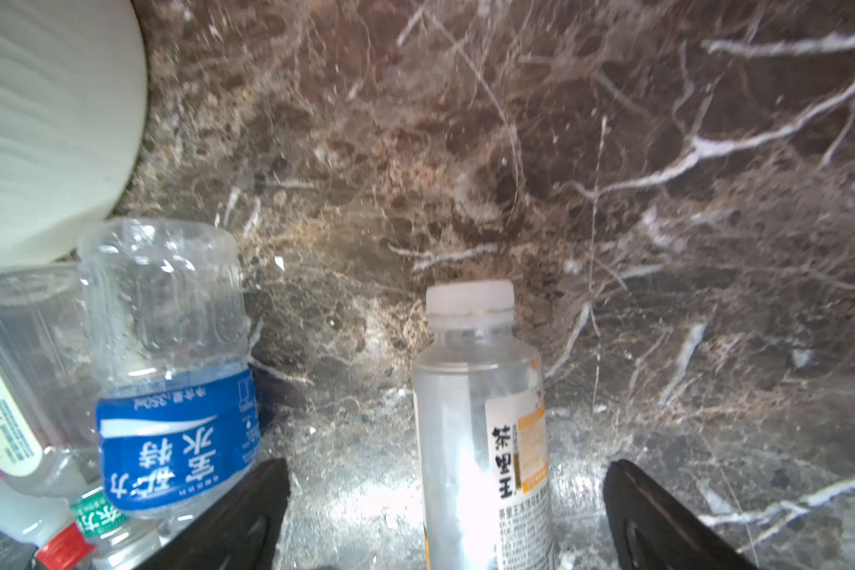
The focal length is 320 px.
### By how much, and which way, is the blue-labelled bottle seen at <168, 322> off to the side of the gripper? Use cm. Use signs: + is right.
-12.9

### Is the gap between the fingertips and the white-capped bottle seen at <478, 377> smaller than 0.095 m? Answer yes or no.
Yes.

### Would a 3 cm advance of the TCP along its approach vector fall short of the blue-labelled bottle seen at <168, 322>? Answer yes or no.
Yes.

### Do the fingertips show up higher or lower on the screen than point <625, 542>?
Higher.

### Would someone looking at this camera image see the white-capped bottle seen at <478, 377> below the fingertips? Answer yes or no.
No.

